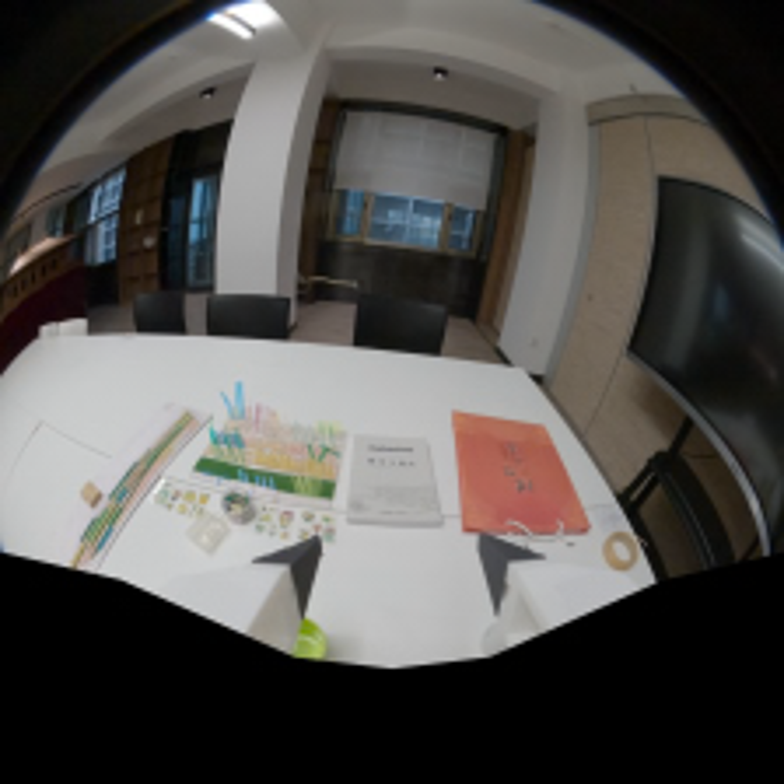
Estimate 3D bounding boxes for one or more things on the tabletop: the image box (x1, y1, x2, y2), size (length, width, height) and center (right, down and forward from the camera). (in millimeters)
1. tape roll: [220, 490, 256, 525]; [61, 53, 34]; [-270, 205, 460] mm

